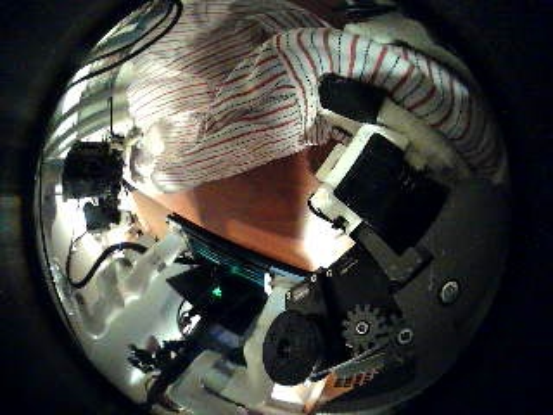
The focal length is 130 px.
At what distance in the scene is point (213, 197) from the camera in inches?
6.98

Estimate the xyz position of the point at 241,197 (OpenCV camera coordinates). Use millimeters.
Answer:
(-37, -7, 155)

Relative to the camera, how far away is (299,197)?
125 millimetres

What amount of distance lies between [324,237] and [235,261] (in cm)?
30.8

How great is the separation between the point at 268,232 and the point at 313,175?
93 mm

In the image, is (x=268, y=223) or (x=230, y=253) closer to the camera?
(x=268, y=223)

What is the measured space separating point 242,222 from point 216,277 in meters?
0.368

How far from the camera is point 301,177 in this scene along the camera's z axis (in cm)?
11.4

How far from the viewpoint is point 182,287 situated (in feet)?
1.222

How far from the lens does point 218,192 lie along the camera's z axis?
0.549ft

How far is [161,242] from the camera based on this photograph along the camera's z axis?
14.93 inches

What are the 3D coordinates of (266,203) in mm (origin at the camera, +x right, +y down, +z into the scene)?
(-5, -1, 144)

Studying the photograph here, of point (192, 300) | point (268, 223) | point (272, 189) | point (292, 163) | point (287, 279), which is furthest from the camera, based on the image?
point (192, 300)

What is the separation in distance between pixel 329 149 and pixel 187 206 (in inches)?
9.77

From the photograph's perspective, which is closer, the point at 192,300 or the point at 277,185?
the point at 277,185

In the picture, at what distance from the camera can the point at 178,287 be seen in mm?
364

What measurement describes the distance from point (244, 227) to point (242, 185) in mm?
64

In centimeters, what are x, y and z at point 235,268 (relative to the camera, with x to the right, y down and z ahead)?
(-11.5, 20.9, 38.7)

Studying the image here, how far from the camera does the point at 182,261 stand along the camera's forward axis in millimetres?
460

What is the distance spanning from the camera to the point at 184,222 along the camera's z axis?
0.419 meters

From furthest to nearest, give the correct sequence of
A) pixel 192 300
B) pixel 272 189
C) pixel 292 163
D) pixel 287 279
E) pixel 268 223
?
pixel 192 300 > pixel 287 279 > pixel 268 223 > pixel 272 189 > pixel 292 163

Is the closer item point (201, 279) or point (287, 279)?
point (287, 279)

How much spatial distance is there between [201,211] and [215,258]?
0.281m
